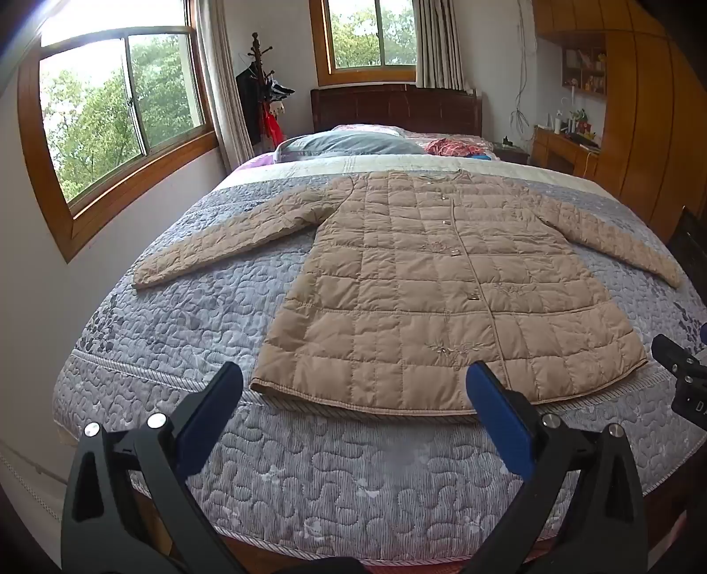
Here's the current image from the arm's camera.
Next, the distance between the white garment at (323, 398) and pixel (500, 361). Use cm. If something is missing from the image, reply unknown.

unknown

Point to the coat rack, then give the depth in cm. If something is missing from the image, reply unknown.

(261, 82), 175.2 cm

Find a dark headboard and give the pixel. If something is missing from the image, reply unknown.

(393, 108)

Depth of pixel (458, 160) from the viewer (cm)?

77.3

Give the depth of the big beige quilted coat at (446, 287) relative to the camera. Use cm. If something is missing from the image, reply unknown.

32.9

